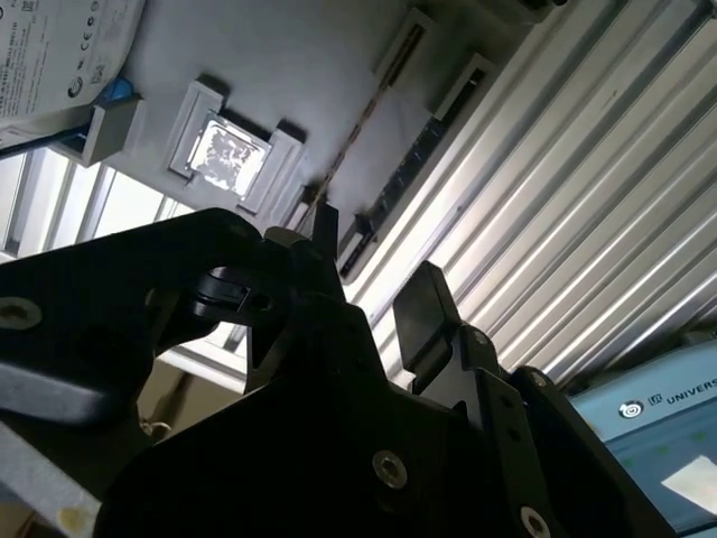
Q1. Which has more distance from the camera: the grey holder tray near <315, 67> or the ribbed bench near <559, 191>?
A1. ribbed bench

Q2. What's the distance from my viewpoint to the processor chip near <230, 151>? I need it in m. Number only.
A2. 0.240

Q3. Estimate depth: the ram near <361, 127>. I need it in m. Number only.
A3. 0.245

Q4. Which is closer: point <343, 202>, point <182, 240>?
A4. point <182, 240>

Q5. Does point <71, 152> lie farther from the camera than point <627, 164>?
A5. no

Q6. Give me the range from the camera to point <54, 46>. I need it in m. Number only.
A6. 0.168

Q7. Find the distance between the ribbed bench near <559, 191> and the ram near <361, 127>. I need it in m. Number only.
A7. 0.130

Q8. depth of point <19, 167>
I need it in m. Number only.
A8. 0.265

